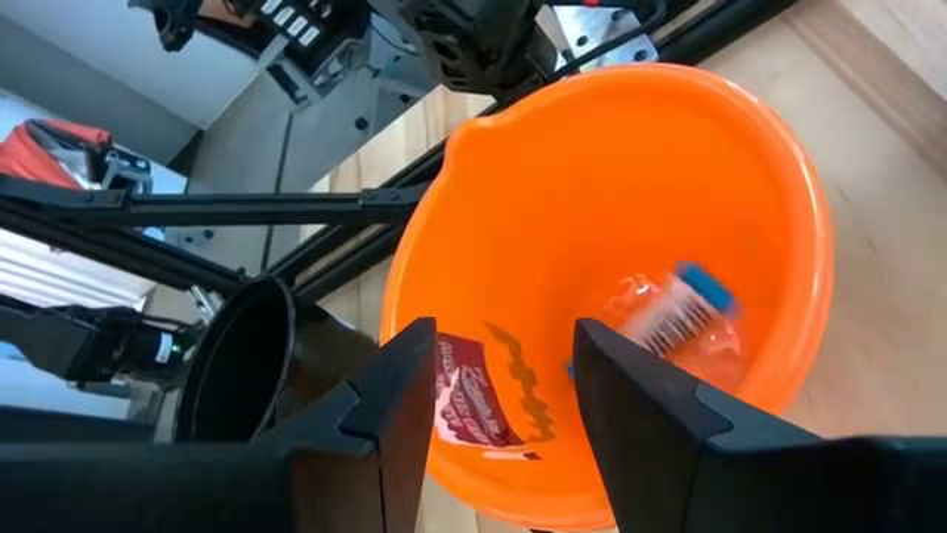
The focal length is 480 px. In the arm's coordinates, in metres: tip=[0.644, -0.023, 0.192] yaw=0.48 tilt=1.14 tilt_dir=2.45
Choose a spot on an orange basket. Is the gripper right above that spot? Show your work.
Orange basket: at (639, 172)
Going straight down, the gripper lands at: (743, 483)
Gap right in the picture ≈ 0.018 m, after correcting for the viewing angle (in raw pixels, the point is left of the landing spot)
Gap up in the picture ≈ 0.110 m
Picture right, in the arm's axes = (cos(yaw), sin(yaw)) = (cos(0.48), sin(0.48)) = (0.887, 0.462)
Picture up, in the arm's axes = (-sin(yaw), cos(yaw)) = (-0.462, 0.887)
Move = gap right * picture right + gap up * picture up = 0.018 * (0.887, 0.462) + 0.110 * (-0.462, 0.887) = (-0.035, 0.106) m
New position = tip + move = (0.644, -0.023) + (-0.035, 0.106) = (0.609, 0.083) m
Distance to move = sqrt((-0.035)^2 + 0.106^2) = 0.112 m
Lined up (within 0.02 m)? 0.112 >= 0.02, so no
